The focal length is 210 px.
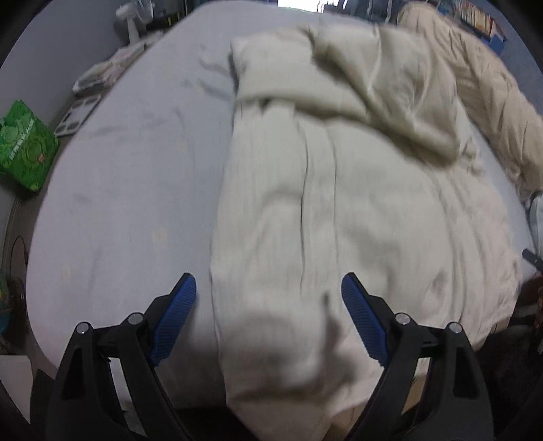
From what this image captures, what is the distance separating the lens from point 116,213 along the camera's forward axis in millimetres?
153

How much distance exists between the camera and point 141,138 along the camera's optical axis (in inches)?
7.38

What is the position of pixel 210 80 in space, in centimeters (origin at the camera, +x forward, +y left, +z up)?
(24.1, 8.6, 20.3)

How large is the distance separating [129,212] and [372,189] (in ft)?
0.69

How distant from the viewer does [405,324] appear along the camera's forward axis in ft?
0.21

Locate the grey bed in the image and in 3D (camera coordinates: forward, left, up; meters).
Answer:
[135, 169], at (0.173, 0.134, 0.053)

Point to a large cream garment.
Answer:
(322, 210)

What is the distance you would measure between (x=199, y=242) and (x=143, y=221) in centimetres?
5.5

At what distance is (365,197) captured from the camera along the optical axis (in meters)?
0.15

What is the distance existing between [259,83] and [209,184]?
125 millimetres

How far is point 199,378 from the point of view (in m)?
0.12

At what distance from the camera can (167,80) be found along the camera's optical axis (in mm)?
234

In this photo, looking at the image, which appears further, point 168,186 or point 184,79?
point 184,79

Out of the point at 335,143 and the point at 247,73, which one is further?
the point at 247,73

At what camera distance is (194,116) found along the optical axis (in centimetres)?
20.8

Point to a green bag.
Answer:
(25, 145)

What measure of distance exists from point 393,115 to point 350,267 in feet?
0.60

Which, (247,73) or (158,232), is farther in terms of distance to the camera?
(247,73)

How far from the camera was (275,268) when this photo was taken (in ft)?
0.43

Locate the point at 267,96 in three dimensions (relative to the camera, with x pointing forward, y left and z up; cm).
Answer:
(18.3, 0.2, 12.6)
